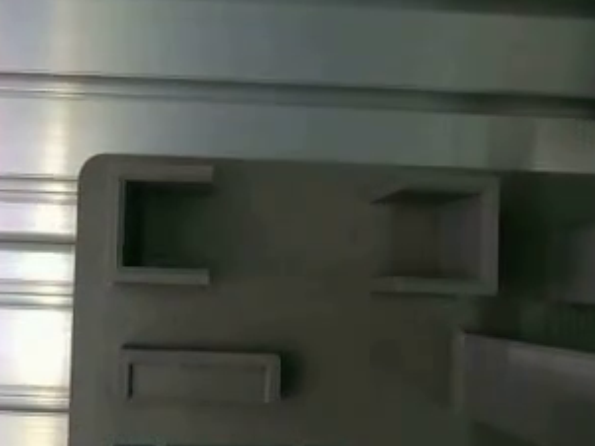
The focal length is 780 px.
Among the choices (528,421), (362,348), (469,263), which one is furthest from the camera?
(362,348)

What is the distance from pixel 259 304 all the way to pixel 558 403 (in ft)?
0.352

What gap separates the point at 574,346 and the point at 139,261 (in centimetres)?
16.5

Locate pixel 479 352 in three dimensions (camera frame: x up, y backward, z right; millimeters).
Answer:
(-45, -283, 62)

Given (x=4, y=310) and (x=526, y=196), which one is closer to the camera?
(x=4, y=310)

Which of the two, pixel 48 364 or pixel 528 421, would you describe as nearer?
pixel 528 421

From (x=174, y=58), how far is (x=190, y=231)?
0.219 feet

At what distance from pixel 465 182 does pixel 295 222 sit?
6.2cm

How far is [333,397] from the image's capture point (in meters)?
0.291

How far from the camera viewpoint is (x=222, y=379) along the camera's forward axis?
0.274 m

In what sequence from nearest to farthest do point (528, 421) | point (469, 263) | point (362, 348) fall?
1. point (528, 421)
2. point (469, 263)
3. point (362, 348)

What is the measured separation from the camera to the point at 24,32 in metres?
0.287

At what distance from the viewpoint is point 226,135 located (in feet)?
0.972

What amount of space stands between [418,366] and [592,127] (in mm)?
114

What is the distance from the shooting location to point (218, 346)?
284 mm

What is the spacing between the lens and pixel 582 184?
312 millimetres

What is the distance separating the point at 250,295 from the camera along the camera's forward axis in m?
0.288

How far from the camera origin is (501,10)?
0.318m

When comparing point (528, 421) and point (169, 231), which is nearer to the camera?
point (528, 421)

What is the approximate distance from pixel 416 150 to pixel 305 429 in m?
0.113

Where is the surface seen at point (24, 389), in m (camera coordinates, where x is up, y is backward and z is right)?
(-0.062, -0.278, -0.101)

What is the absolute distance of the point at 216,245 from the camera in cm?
28.7

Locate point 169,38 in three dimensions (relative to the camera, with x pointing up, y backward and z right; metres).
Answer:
(0.070, -0.295, -0.049)
